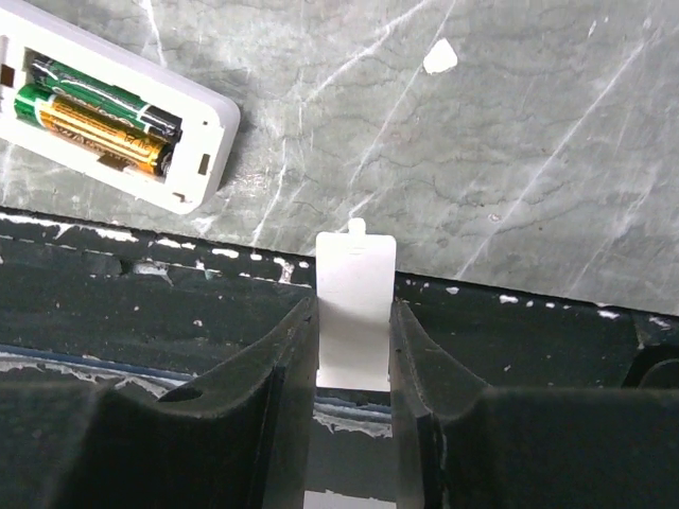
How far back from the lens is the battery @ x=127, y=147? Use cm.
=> 13.3 centimeters.
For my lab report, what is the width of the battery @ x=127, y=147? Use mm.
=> 11 millimeters.
